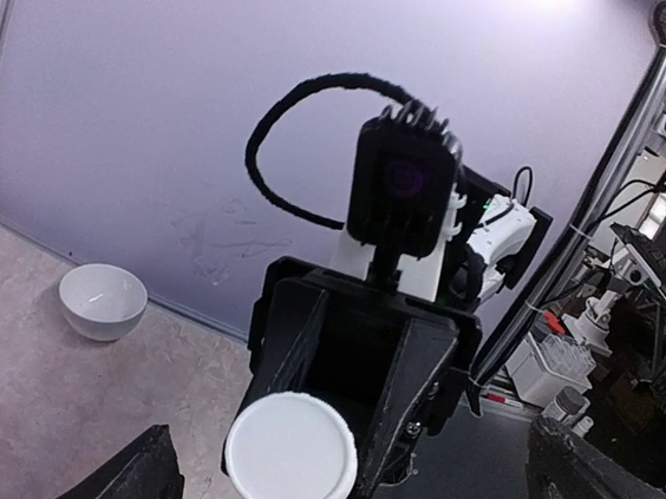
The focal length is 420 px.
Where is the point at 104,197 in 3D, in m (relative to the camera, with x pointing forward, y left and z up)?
(0.613, 0.376, 0.084)

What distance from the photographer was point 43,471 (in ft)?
0.997

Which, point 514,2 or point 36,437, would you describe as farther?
point 514,2

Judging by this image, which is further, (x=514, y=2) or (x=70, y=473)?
(x=514, y=2)

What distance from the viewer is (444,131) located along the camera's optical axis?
127 millimetres

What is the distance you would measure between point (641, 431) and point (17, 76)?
3.540 metres

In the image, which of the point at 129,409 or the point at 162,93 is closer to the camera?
the point at 129,409

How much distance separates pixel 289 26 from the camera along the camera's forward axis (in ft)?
1.634

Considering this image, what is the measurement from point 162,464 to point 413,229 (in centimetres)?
11.0

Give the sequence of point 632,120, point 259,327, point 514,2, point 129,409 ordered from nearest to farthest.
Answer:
point 259,327, point 129,409, point 514,2, point 632,120

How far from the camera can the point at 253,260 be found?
2.113ft

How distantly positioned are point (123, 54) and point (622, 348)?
3977 millimetres

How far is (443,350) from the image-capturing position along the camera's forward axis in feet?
0.465

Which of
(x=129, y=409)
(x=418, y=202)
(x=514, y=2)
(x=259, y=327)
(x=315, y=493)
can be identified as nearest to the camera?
(x=315, y=493)

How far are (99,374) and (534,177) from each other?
651 mm

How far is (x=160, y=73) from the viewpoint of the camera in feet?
1.735

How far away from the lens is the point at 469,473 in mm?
530

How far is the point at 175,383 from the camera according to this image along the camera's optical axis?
1.596ft

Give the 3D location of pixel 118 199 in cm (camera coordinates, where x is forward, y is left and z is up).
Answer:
(61.3, 34.8, 7.9)

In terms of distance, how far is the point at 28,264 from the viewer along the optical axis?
0.528 m

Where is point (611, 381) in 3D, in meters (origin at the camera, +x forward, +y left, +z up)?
(2.638, -2.155, -1.043)

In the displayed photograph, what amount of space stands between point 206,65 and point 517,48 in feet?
1.418

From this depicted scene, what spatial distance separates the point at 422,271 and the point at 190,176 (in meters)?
0.498
